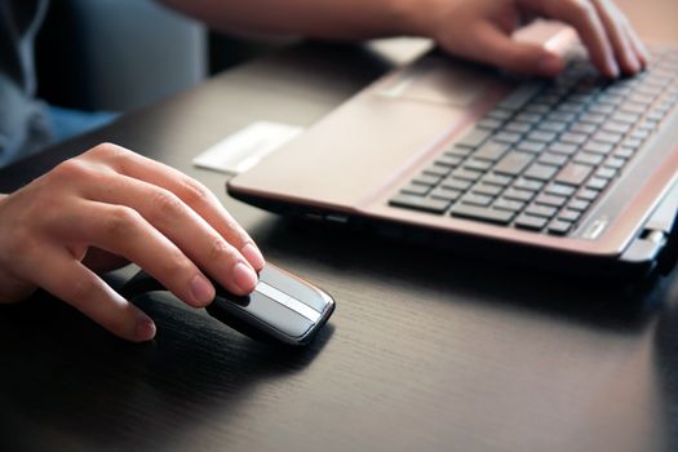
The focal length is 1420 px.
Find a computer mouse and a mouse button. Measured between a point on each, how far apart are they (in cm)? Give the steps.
Computer mouse: at (262, 308), depth ~ 70.6 cm
Mouse button: at (266, 315), depth ~ 70.4 cm
Difference across the image ~ 0.4 cm
Depth difference = 70.6 - 70.4 = 0.2 cm
Total distance = sqrt(difference across the image**2 + depth difference**2) = sqrt(0.4**2 + 0.2**2) = 0.4 cm
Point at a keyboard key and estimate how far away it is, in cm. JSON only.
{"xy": [483, 213], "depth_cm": 77.5}
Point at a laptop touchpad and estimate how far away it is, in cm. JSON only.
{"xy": [438, 83], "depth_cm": 101.1}
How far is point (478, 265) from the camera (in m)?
0.78
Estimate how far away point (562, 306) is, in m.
0.74
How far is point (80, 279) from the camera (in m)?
0.72
